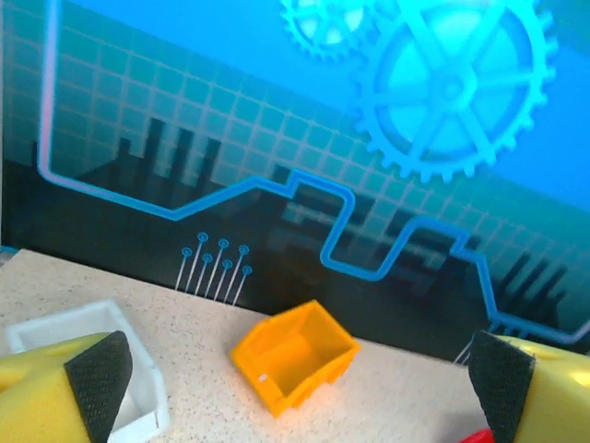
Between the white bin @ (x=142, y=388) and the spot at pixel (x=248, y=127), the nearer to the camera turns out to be the white bin @ (x=142, y=388).
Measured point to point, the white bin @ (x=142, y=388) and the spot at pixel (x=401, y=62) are 0.553 m apart.
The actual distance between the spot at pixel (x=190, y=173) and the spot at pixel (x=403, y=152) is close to 0.335 m.
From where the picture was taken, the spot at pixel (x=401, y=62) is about 0.493 m away.
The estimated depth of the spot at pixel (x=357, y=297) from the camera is 0.694 m.
